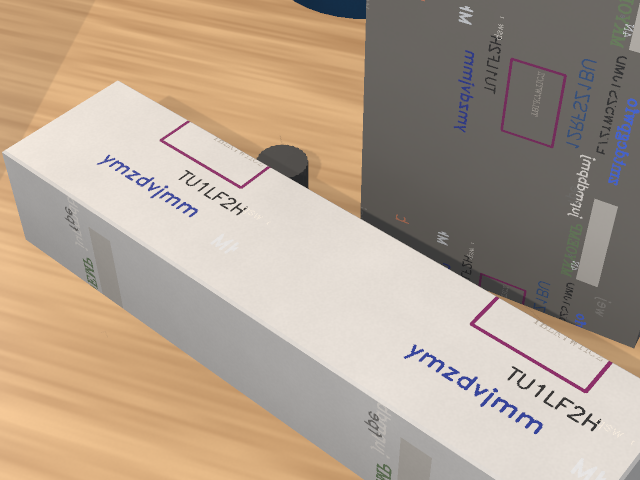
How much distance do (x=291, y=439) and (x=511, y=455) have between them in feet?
0.24

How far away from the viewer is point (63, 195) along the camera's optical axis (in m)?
0.32

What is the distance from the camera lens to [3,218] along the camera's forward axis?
1.204 feet

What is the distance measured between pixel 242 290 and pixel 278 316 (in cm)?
1.3

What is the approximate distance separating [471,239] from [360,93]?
0.10 meters

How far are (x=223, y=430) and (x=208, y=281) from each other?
44mm

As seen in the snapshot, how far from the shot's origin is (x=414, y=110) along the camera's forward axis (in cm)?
31.0

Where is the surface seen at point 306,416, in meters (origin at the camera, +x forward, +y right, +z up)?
(0.295, -0.004, -0.047)

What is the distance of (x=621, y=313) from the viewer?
0.32 meters

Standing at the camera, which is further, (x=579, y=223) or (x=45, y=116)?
(x=45, y=116)

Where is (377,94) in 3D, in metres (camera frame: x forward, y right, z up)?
(0.313, 0.016, 0.041)

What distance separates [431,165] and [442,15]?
0.05 m

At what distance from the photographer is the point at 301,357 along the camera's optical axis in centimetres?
27.9

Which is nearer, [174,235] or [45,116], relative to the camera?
[174,235]

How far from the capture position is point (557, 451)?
10.01 inches

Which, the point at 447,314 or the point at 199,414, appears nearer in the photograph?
the point at 447,314

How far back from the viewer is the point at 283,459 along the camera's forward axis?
11.77 inches

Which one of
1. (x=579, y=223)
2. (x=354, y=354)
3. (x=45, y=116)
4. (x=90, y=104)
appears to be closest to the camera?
(x=354, y=354)

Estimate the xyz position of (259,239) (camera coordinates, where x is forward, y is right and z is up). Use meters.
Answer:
(0.304, -0.017, 0.000)

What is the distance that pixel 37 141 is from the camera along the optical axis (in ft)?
1.10

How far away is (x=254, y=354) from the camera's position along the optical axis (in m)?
0.29

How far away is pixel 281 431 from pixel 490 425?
0.07 metres

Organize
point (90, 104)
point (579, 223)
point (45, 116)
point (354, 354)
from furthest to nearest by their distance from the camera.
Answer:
1. point (45, 116)
2. point (90, 104)
3. point (579, 223)
4. point (354, 354)
